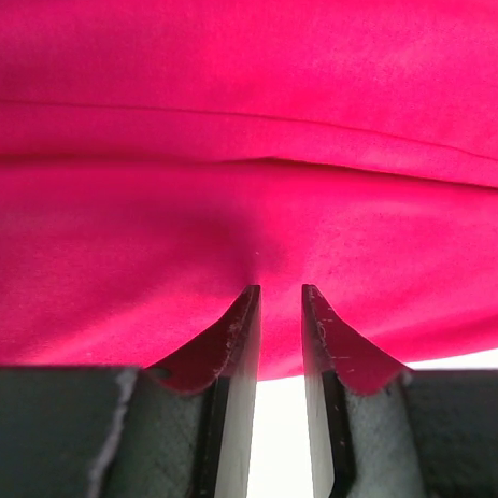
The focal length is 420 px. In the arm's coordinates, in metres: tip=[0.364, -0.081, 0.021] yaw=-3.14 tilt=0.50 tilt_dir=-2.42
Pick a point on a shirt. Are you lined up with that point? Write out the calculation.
Shirt: at (281, 113)
Going straight down, the gripper lands at: (269, 280)
Error right in the image ≈ 0.003 m
Error up in the image ≈ 0.062 m
Image right, in the arm's axes = (cos(yaw), sin(yaw)) = (cos(-3.14), sin(-3.14)) = (-1.000, -0.002)
Image up, in the arm's axes = (-sin(yaw), cos(yaw)) = (0.002, -1.000)
Move = error right · image right + error up · image up = 0.003 · (-1.000, -0.002) + 0.062 · (0.002, -1.000) = (-0.003, -0.062) m
Target = tip + move = (0.364, -0.081) + (-0.003, -0.062) = (0.361, -0.143) m
Length of the move = √((-0.003)² + (-0.062)²) = 0.062 m
Lined up (within 0.02 m)? 0.062 ≥ 0.02, so no
